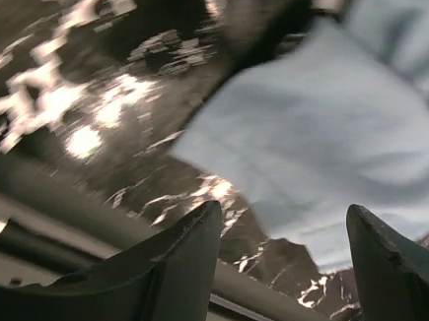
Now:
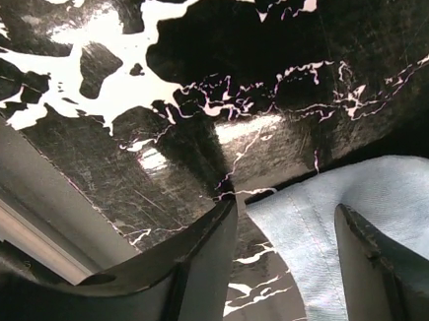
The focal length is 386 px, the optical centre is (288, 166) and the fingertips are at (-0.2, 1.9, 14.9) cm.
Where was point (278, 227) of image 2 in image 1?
[199, 156]
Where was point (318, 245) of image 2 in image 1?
[230, 158]
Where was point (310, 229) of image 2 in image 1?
[220, 151]
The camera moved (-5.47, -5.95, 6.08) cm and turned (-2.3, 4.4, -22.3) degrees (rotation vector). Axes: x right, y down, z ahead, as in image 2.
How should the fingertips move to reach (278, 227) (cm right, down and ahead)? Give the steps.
In image 1: (199, 156)
Lens distortion: small
With the camera's turn undone = (199, 156) rotated by (2.3, -4.4, 22.3) degrees = (181, 101)
Disparity in y = 101 - 227 = -126 px
Pixels from centre = 101 - 166 = -65 px
Depth = (focal length · move down - pixels from centre · move ahead) / disparity = (386 · (-5.95) - (-65) · 6.08) / (-126) = (-2296.7 - (-395.2)) / (-126) = -1901.5 / (-126) = 15.1 cm
Right of the camera = (x - centre x) · depth / focal length = (278 - 288) · 15.1 / 386 = -0.4 cm
Down from the camera = (y - centre y) · depth / focal length = (227 - 166) · 15.1 / 386 = 2.4 cm
From the fingertips = (right, down, depth) - fingertips = (-0.4, 2.4, 15.1) - (-0.2, 1.9, 14.9) = (-0.2, 0.5, 0.2) cm
If I closed now, would that point be between the fingertips? yes
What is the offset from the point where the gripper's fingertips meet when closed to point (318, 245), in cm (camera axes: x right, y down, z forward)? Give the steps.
In image 1: (230, 158)
Lens distortion: small
With the camera's turn undone = (230, 158) rotated by (2.3, -4.4, 22.3) degrees = (210, 115)
Disparity in y = 115 - 245 = -130 px
Pixels from centre = 115 - 166 = -51 px
Depth = (focal length · move down - pixels from centre · move ahead) / disparity = (386 · (-5.95) - (-51) · 6.08) / (-130) = (-2296.7 - (-310.08)) / (-130) = -1986.62 / (-130) = 15.3 cm
Right of the camera = (x - centre x) · depth / focal length = (318 - 288) · 15.3 / 386 = 1.2 cm
Down from the camera = (y - centre y) · depth / focal length = (245 - 166) · 15.3 / 386 = 3.1 cm
From the fingertips = (right, down, depth) - fingertips = (1.2, 3.1, 15.3) - (-0.2, 1.9, 14.9) = (1.4, 1.2, 0.4) cm
If I closed now, would that point be between the fingertips? maybe
